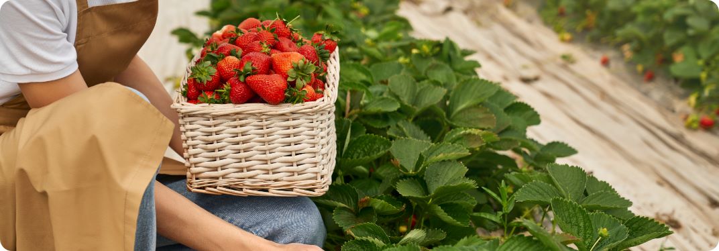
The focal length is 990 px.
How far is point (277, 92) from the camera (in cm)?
152.4
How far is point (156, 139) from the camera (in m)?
1.451
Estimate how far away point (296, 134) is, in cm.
156.1
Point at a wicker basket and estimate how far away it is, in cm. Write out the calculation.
Pixel: (261, 144)
Endpoints: (185, 153), (336, 136)
Span in the image = sqrt((336 - 185)^2 + (153 - 136)^2) = 152 px
Real span ≈ 24.0 cm
Distance = focal length * real span / span in the image = 990 * 24.0 / 152 = 156.3 cm
